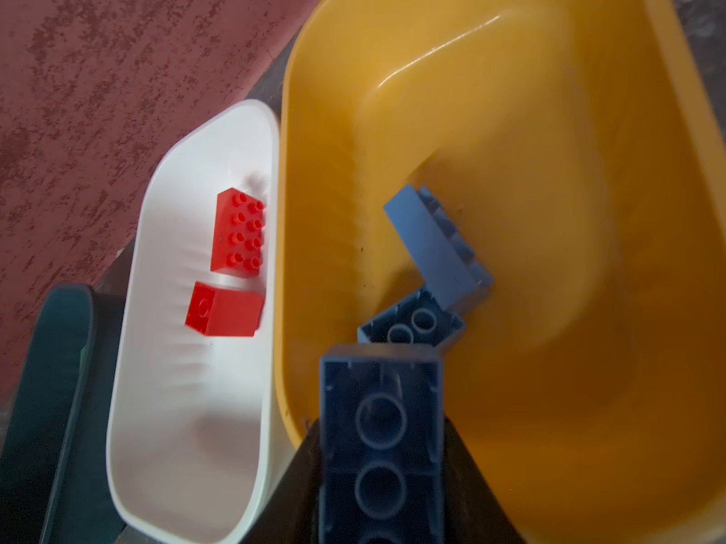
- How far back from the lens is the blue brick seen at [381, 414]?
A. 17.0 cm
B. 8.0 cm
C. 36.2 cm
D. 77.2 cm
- B
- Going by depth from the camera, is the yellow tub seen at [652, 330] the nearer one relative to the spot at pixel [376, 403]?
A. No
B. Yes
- A
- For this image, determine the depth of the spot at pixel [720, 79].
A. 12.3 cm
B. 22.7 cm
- A
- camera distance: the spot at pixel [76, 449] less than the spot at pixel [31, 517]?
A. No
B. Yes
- B
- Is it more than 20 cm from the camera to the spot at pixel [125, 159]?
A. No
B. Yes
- B
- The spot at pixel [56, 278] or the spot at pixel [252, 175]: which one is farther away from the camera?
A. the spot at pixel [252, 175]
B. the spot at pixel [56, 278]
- B
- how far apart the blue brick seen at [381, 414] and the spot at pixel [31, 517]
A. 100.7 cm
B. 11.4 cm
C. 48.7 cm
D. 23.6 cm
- C
